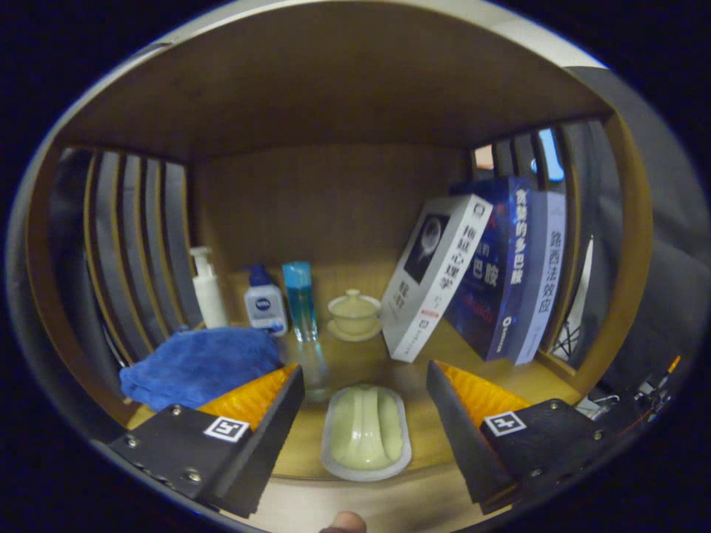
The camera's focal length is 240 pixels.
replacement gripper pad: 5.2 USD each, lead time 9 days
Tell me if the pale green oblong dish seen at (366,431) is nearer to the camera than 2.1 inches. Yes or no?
no
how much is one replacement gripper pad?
One replacement gripper pad costs 5.2 USD.
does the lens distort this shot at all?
Yes, it's a strong fisheye view, so the straight edges of the wooden box look curved.
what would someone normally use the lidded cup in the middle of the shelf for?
It's normally used for brewing and drinking tea.
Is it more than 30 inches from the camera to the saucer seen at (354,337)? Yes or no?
no
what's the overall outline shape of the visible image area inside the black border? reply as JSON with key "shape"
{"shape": "round"}
